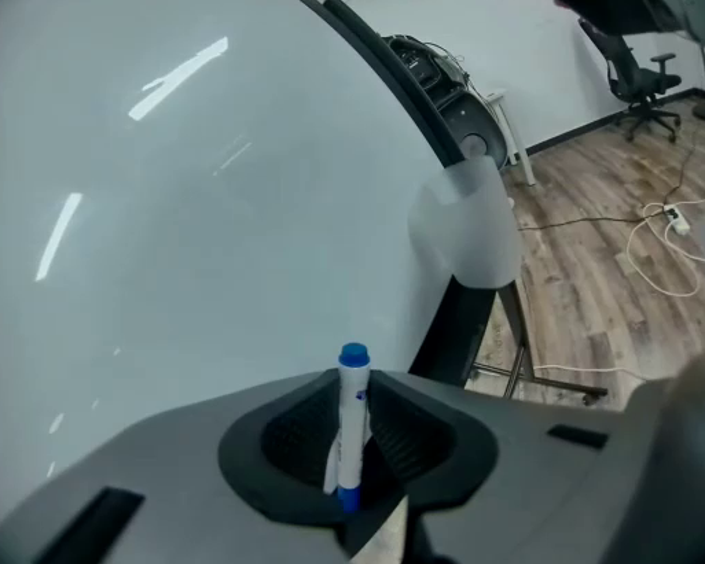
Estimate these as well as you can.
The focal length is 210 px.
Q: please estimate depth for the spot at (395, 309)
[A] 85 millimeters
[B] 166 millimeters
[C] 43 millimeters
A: [B] 166 millimeters
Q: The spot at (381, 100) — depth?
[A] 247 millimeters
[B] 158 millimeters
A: [B] 158 millimeters
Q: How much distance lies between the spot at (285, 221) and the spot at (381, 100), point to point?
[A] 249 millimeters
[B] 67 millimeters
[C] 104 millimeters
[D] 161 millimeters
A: [D] 161 millimeters
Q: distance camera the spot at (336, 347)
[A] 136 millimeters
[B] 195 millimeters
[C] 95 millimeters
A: [A] 136 millimeters
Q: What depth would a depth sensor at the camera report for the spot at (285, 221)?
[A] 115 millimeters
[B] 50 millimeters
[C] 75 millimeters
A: [A] 115 millimeters
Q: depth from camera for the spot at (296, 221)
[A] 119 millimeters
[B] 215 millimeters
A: [A] 119 millimeters
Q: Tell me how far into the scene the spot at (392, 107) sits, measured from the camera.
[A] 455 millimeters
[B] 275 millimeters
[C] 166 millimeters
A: [C] 166 millimeters
